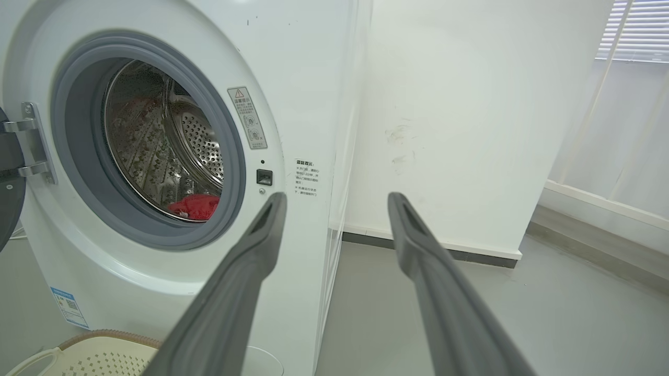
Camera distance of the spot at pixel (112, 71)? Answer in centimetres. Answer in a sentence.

Seen from the camera, the spot at pixel (112, 71) lies at a depth of 41.8 centimetres.

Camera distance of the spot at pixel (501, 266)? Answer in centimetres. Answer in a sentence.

The camera sees the spot at pixel (501, 266) at a depth of 101.4 centimetres.

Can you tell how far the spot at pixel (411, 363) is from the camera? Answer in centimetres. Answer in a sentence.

The depth at the spot at pixel (411, 363) is 62.7 centimetres.

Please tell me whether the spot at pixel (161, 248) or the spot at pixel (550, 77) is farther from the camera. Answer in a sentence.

Depth comparison of the spot at pixel (161, 248) and the spot at pixel (550, 77): the farther is the spot at pixel (550, 77).

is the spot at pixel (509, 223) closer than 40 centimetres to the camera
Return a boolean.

False

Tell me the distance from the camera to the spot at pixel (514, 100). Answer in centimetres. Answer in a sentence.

The range from the camera to the spot at pixel (514, 100) is 80.0 centimetres.

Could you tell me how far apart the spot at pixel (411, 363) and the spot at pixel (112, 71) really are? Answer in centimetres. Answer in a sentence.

Measured point to point, the spot at pixel (411, 363) and the spot at pixel (112, 71) are 87.1 centimetres apart.

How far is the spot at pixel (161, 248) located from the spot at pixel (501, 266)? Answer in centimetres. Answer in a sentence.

Taking depth into account, the spot at pixel (161, 248) and the spot at pixel (501, 266) are 114.7 centimetres apart.

